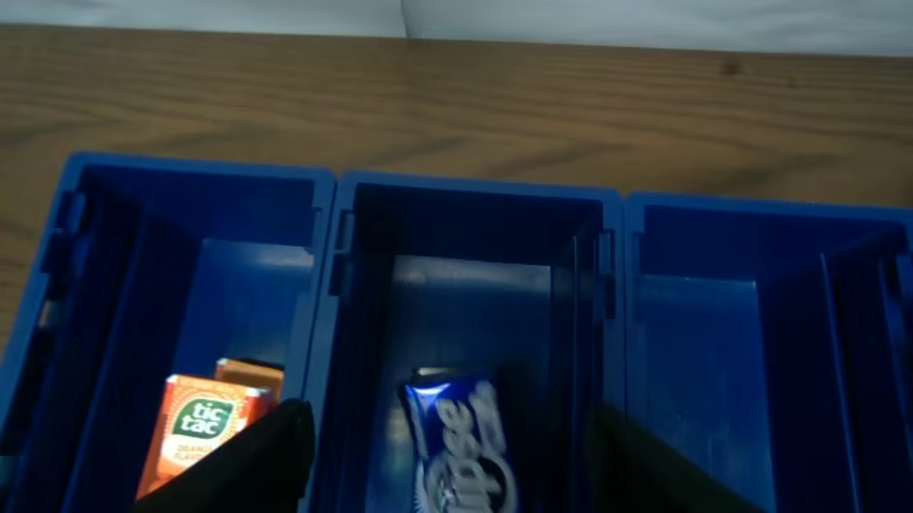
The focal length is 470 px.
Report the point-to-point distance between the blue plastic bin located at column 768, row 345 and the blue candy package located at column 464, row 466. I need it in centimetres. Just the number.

15.5

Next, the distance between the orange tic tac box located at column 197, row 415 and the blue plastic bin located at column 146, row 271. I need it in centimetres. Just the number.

6.4

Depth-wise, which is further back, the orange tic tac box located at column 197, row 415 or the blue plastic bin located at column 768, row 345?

blue plastic bin

